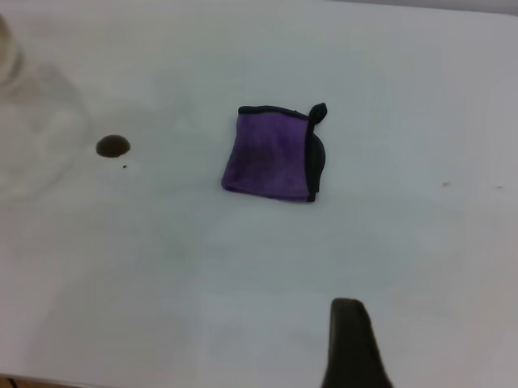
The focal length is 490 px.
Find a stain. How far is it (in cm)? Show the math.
Position in the image: (112, 145)
Opposite edges: (96, 146), (130, 146)
Size in pixels = 130 - 96 = 34 px
Actual size ≈ 4.1 cm
Depth = focal length * actual size / size in pixels = 490 * 4.1 / 34 = 59.1 cm
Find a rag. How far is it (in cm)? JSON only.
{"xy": [271, 153], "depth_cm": 58.0}
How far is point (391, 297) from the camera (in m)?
0.492
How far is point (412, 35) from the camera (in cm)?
69.5
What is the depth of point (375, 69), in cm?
66.0
